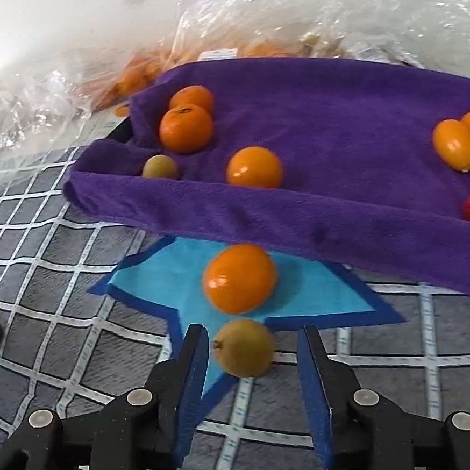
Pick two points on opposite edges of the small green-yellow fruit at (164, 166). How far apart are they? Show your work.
True size ≈ 2.4 cm
Endpoints: (143, 166), (177, 166)
Size in pixels = 177 − 143 = 34 px
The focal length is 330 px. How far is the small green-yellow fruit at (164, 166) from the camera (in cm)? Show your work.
Distance = focal length × true size / size in pixels = 330 × 2.4 / 34 = 23.3 cm
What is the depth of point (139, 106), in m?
0.259
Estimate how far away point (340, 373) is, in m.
0.084
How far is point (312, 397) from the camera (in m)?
0.083
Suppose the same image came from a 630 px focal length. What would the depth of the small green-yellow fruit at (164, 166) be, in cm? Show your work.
Distance = focal length × true size / size in pixels = 630 × 2.4 / 34 = 44.5 cm
